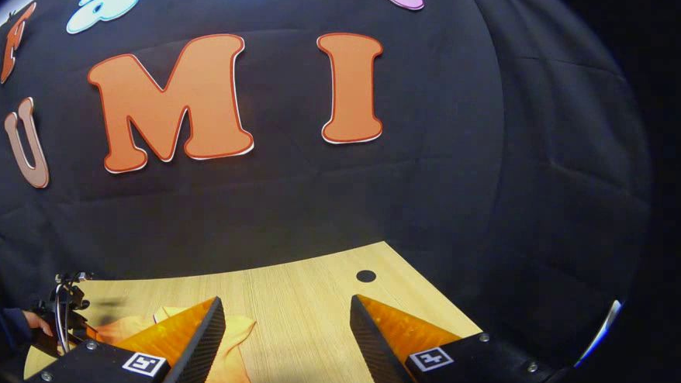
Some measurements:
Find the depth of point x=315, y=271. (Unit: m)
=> 0.65 m
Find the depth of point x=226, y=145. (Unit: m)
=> 0.48 m
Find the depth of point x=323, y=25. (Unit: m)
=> 0.46 m
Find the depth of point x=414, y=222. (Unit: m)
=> 0.82 m
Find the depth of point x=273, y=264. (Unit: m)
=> 0.67 m
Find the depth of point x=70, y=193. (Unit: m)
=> 0.34 m
